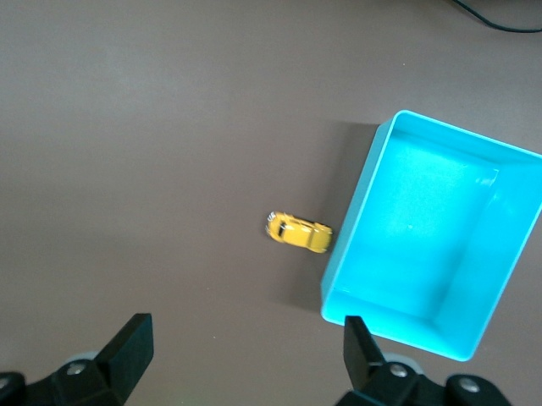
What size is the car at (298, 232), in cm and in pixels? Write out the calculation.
Physical size ≈ 11.1 cm
Edge pixels: (267, 223), (330, 241)
Apparent size = √((330 − 267)² + (241 − 223)²) = 66 px
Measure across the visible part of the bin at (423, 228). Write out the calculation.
Physical size ≈ 31.8 cm
Edge pixels: (396, 341), (472, 133)
Apparent size = √((472 − 396)² + (341 − 133)²) = 221 px
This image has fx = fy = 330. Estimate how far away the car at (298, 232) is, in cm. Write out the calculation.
Depth = focal length × physical size / apparent size = 330 × 11.1 / 66 = 55.5 cm
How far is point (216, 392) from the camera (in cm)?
62.5
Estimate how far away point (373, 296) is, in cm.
58.2
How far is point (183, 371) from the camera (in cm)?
62.0
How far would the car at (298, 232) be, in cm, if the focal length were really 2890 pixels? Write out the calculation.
Depth = focal length × physical size / apparent size = 2890 × 11.1 / 66 = 486.0 cm
